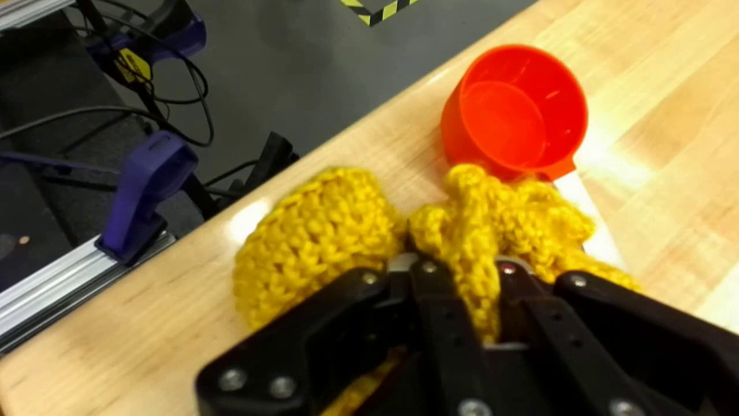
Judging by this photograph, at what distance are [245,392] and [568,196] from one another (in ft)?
0.621

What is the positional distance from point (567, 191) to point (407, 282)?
13.0 cm

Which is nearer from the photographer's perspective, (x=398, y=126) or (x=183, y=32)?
(x=398, y=126)

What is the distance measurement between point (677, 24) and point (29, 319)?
17.40 inches

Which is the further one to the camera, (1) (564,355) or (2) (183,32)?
(2) (183,32)

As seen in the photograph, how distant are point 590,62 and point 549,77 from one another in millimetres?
61

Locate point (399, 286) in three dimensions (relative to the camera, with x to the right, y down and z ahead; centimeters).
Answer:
(0.9, 2.3, 12.7)

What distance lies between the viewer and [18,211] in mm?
302

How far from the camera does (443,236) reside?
14.7 centimetres

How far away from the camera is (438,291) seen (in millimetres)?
115

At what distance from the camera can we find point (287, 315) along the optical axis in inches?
4.10

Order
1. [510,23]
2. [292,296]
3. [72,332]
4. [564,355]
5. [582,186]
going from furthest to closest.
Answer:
[510,23] > [582,186] > [72,332] > [292,296] > [564,355]

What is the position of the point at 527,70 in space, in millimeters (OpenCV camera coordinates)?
(83, -73, 222)

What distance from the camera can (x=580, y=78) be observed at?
0.831 ft

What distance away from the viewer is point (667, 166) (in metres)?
0.228

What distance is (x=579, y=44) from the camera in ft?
0.871

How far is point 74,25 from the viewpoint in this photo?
17.34 inches

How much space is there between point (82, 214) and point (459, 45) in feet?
4.667

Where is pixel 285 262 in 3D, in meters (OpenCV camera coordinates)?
(-0.031, 0.020, 0.157)

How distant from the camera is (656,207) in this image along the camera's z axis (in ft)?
0.714

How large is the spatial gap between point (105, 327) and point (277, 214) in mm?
98

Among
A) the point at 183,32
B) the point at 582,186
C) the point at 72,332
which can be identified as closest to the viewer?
the point at 72,332

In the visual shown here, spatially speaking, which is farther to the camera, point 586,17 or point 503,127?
point 586,17
